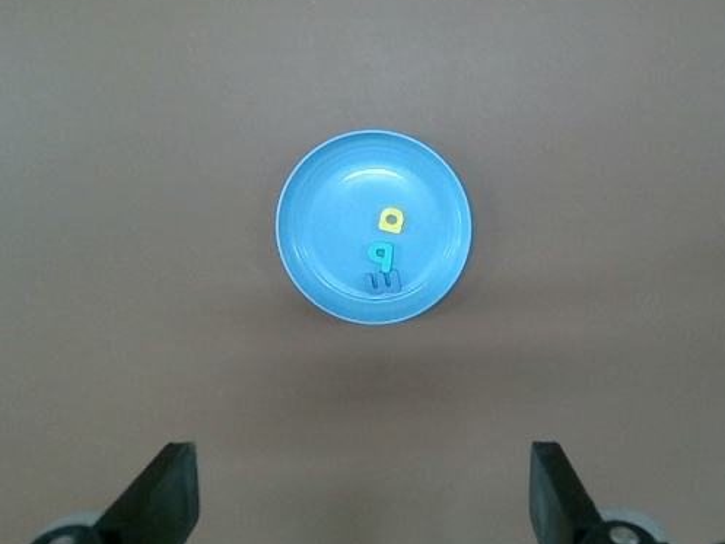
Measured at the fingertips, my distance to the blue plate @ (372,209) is 43.0 cm.
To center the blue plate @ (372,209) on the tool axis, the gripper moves 2.0 cm to the left and 5.8 cm up.
